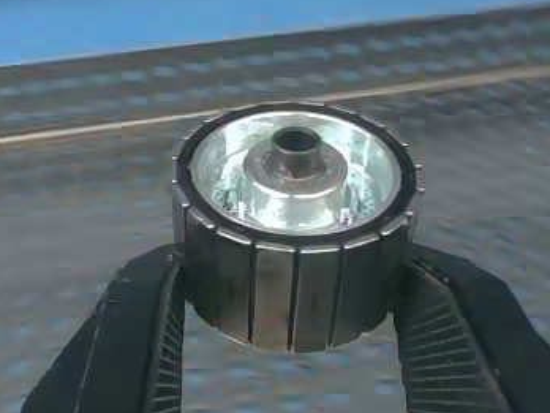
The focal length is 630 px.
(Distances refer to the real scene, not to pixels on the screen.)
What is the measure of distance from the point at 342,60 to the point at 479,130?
3.13 inches

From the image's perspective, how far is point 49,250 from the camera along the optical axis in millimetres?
268

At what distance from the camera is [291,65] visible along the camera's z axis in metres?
0.320

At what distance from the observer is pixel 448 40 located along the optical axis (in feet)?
1.115

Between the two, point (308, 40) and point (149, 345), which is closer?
point (149, 345)

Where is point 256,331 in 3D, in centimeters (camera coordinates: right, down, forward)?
(-0.3, 1.8, 9.0)

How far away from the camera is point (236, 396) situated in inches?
8.64

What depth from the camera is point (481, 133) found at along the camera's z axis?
1.082 feet

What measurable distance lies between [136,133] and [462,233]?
6.38 inches

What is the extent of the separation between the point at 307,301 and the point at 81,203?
0.225 m

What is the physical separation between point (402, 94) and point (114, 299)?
29.0 cm

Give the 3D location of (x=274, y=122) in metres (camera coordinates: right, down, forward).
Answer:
(0.000, -0.014, 0.102)

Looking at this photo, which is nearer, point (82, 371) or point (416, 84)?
point (82, 371)

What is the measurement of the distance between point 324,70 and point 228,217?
0.253 m

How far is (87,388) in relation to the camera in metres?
0.064

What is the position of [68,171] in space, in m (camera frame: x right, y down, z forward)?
(-0.102, -0.017, 0.300)

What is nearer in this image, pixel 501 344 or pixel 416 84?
pixel 501 344

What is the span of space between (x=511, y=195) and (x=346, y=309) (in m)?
0.233

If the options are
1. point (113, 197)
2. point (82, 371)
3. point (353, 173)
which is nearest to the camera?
point (82, 371)

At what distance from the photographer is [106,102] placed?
1.001 feet

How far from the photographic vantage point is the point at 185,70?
0.306 meters

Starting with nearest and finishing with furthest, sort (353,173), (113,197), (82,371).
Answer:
(82,371) → (353,173) → (113,197)

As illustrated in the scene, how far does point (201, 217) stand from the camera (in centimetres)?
8.6
